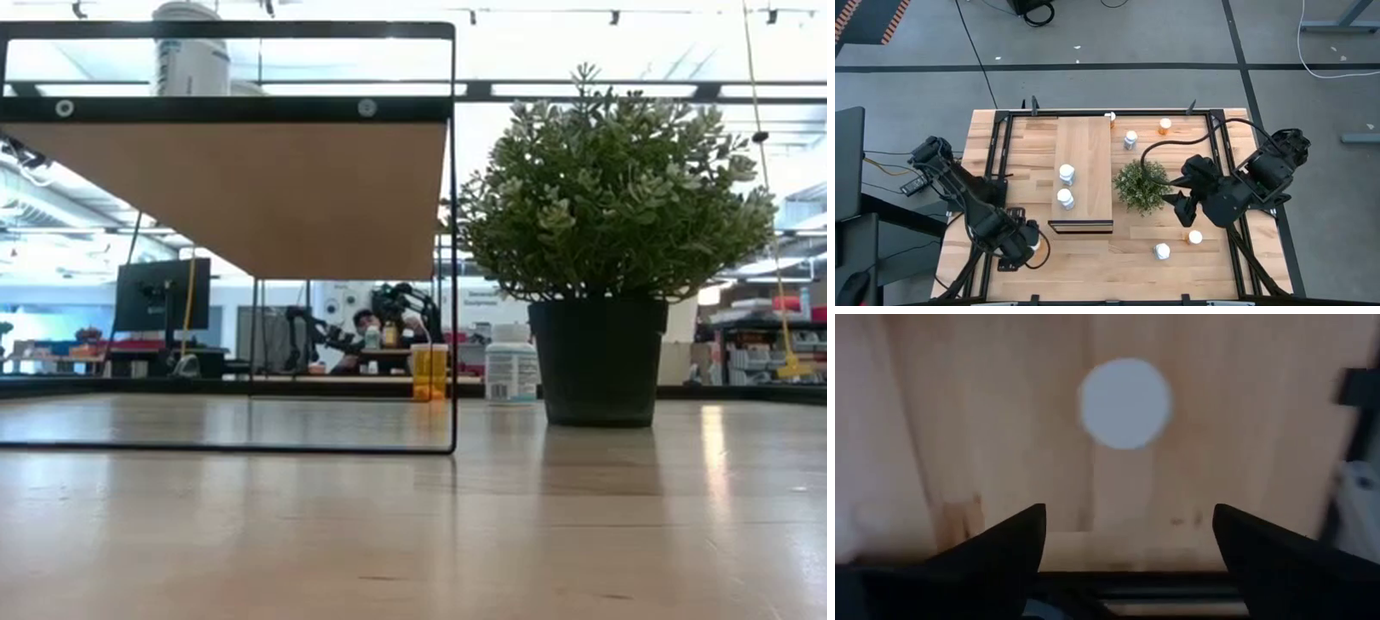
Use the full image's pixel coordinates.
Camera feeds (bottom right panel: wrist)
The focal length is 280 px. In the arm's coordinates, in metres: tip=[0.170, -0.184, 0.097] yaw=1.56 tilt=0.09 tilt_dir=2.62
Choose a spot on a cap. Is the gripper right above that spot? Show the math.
Cap: at (1124, 403)
Going straight down, the gripper lands at: (1117, 455)
Offset right in the image ≈ 0.001 m
Offset up in the image ≈ 0.042 m
Image right, in the arm's axes = (cos(yaw), sin(yaw)) = (cos(1.56), sin(1.56)) = (0.011, 1.000)
Image up, in the arm's axes = (-sin(yaw), cos(yaw)) = (-1.000, 0.011)
Move = offset right × image right + offset up × image up = 0.001 × (0.011, 1.000) + 0.042 × (-1.000, 0.011) = (-0.042, 0.001) m
Target = tip + move = (0.170, -0.184) + (-0.042, 0.001) = (0.128, -0.183) m
Distance to move = √((-0.042)² + 0.001²) = 0.042 m
Lined up (within 0.02 m)? 0.042 ≥ 0.02, so no
